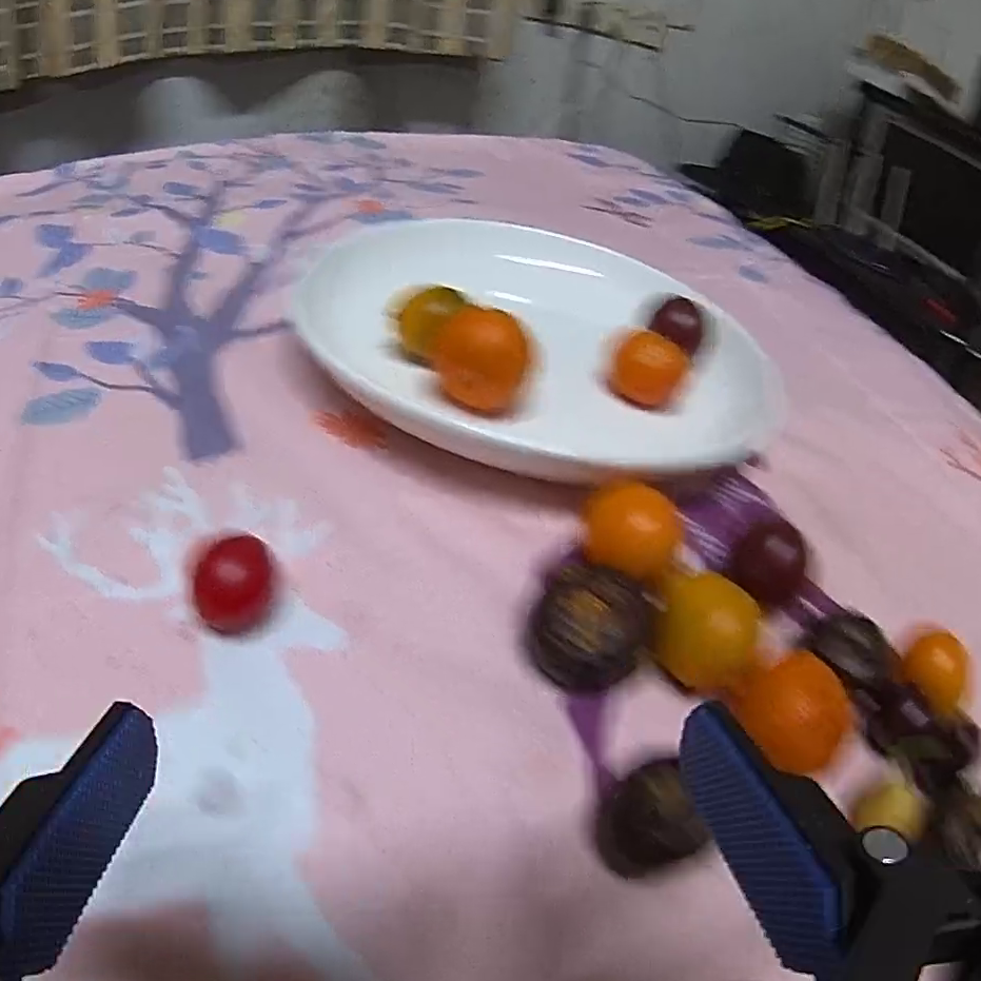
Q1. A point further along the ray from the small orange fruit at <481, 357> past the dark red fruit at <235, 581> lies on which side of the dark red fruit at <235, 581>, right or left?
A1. Left.

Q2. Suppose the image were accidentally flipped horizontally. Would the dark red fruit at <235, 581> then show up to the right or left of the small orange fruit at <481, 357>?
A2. Right.

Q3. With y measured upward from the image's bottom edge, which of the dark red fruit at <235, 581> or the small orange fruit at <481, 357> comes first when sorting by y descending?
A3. The small orange fruit.

